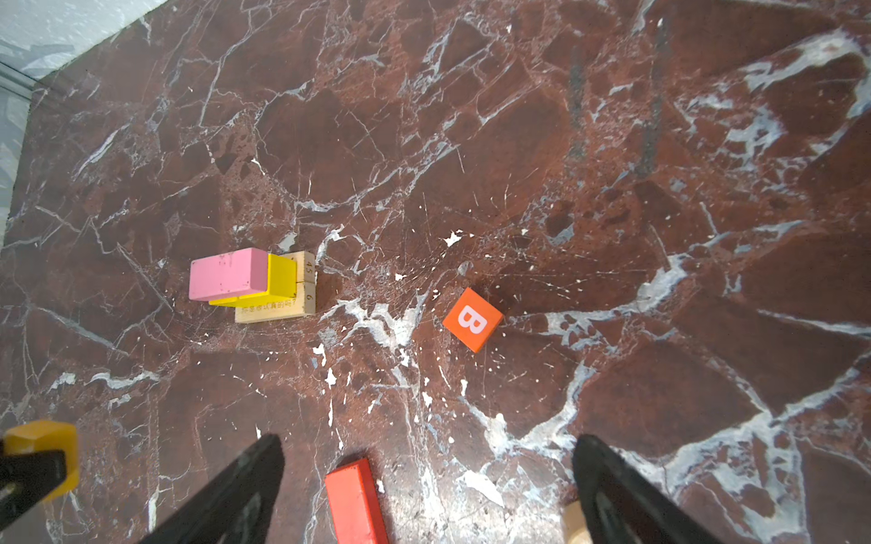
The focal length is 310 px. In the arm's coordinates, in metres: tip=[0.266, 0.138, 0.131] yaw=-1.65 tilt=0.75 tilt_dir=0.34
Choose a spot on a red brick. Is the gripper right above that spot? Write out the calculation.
Red brick: pixel (356, 504)
Spot straight below the gripper: (486, 391)
Gap right in the picture: about -0.089 m
Gap up in the picture: about -0.071 m
Picture right, in the arm's axes = (cos(yaw), sin(yaw)) = (cos(-1.65), sin(-1.65)) = (-0.079, -0.997)
Picture up, in the arm's axes = (-sin(yaw), cos(yaw)) = (0.997, -0.079)
Move = gap right * picture right + gap up * picture up = -0.089 * (-0.079, -0.997) + (-0.071) * (0.997, -0.079) = (-0.064, 0.094) m
New position = tip + move = (0.266, 0.138) + (-0.064, 0.094) = (0.202, 0.232) m
Length of the move = sqrt((-0.064)^2 + 0.094^2) = 0.114 m
Lined up (within 0.02 m)? 0.114 >= 0.02, so no
